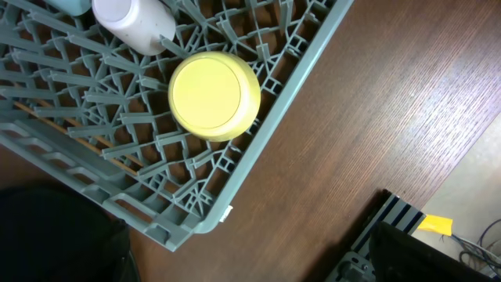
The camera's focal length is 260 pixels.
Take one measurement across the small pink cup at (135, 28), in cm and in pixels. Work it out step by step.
Actual span ≈ 9.0 cm
Opposite edges: (106, 28), (175, 28)
Span in the image = 175 − 106 = 69 px
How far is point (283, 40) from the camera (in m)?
0.360
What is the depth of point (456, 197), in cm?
110.7
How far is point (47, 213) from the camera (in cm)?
44.4
